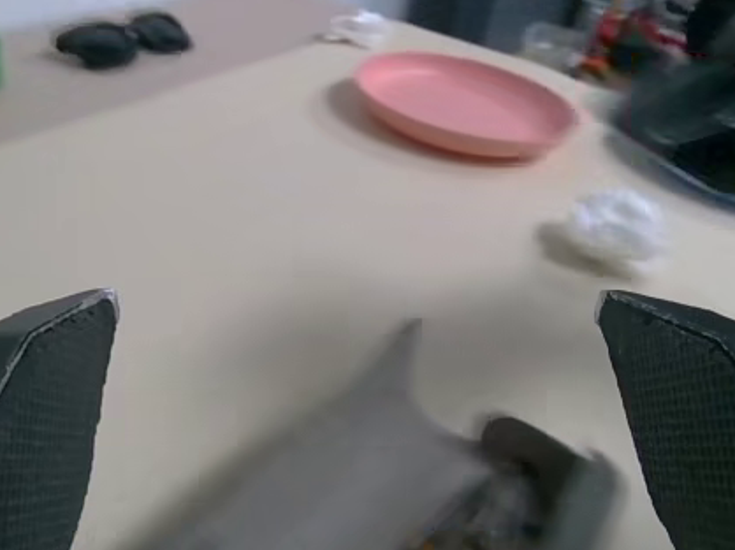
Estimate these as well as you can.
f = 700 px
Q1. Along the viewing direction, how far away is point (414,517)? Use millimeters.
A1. 255 millimeters

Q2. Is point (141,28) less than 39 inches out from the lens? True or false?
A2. true

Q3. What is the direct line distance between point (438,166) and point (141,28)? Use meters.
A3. 0.301 meters

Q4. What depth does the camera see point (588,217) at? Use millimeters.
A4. 435 millimeters

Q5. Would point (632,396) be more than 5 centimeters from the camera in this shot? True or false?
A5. true

